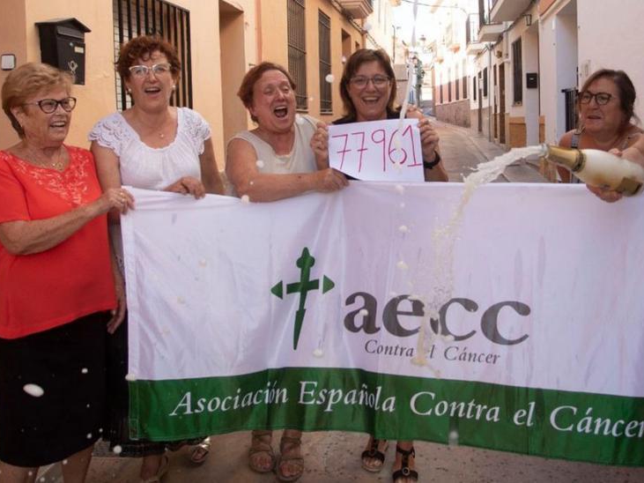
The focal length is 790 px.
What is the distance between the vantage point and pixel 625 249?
98.9 inches

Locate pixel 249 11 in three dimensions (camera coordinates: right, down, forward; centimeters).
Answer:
(-97, -313, 1097)

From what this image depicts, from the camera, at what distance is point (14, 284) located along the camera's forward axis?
2.73 meters

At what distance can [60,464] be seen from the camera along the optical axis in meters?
3.52

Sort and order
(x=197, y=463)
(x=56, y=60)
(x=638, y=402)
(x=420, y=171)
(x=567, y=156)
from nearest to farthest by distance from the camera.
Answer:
(x=567, y=156) → (x=638, y=402) → (x=420, y=171) → (x=197, y=463) → (x=56, y=60)

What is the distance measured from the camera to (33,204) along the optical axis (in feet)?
8.80

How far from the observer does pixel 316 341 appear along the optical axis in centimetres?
295

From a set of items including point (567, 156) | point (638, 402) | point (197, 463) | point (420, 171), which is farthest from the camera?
point (197, 463)

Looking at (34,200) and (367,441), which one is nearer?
(34,200)

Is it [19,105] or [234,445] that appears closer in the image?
[19,105]

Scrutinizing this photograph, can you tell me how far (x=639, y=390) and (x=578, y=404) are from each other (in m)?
0.20

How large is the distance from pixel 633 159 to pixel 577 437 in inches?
37.2

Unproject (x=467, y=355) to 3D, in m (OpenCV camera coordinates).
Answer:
(0.51, 0.40, 2.72)

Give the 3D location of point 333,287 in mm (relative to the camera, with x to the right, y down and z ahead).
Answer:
(45, 172, 2951)

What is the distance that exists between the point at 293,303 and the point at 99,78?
145 inches

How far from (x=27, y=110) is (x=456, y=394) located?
1729 millimetres

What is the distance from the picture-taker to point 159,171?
306cm

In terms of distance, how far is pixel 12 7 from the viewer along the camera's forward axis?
4.78 metres

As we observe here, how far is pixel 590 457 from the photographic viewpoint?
2.54m

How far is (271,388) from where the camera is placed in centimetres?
301

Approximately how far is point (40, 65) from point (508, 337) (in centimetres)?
186

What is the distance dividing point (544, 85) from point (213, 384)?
1402 cm
